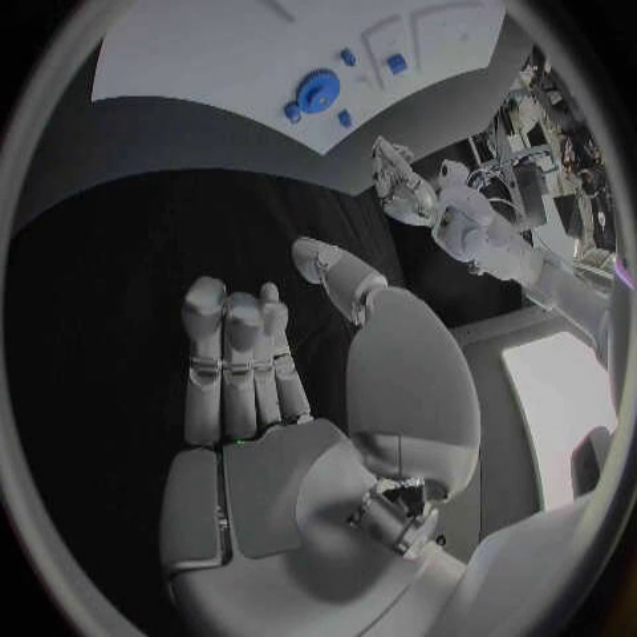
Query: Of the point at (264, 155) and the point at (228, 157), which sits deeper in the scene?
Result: The point at (264, 155)
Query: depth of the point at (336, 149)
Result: Approx. 33.8 cm
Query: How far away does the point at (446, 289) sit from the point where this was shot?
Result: Approx. 248.8 cm
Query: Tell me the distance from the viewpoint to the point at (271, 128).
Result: Approx. 20.9 cm
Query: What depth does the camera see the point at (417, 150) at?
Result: Approx. 45.1 cm
